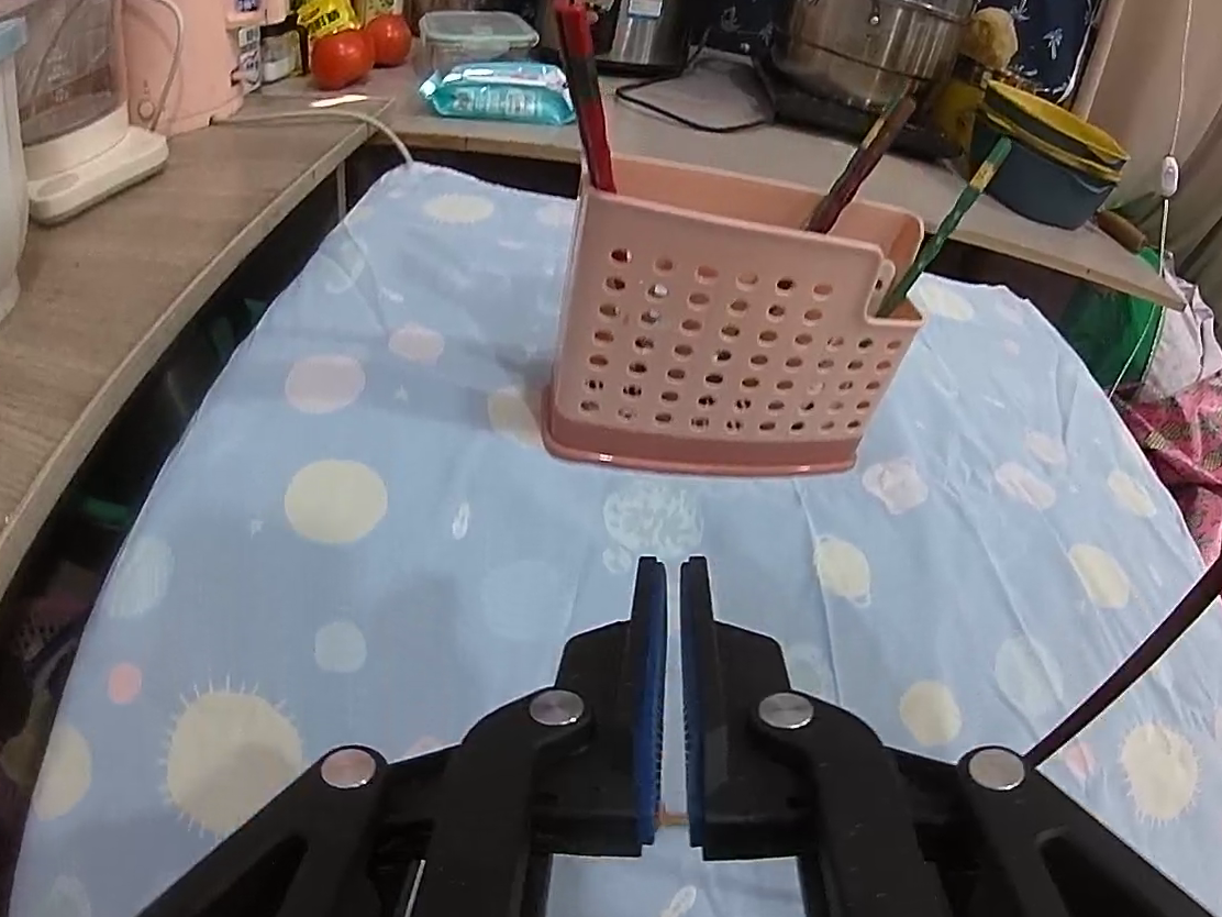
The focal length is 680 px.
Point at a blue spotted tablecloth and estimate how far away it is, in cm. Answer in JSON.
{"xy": [343, 566], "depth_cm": 27.2}
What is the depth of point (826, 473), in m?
0.387
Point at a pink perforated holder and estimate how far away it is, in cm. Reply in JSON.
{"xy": [728, 357], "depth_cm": 32.6}
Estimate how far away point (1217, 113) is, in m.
0.943
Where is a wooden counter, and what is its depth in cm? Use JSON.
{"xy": [123, 302], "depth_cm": 30.6}
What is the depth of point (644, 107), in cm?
78.5
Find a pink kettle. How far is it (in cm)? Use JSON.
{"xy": [200, 6], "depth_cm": 43.7}
